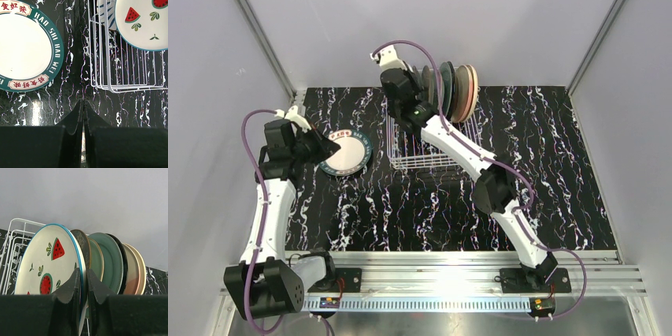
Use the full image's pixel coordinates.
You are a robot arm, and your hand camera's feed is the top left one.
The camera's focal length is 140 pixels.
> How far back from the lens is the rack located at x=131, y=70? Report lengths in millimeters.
519 millimeters
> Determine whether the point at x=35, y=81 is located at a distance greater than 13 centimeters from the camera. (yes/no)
Yes
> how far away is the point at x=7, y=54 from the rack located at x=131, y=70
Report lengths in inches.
16.2 inches
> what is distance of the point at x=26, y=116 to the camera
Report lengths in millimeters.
313 millimeters
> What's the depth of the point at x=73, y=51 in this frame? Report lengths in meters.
0.390 meters
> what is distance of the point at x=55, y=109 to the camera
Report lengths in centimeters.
35.1 centimeters
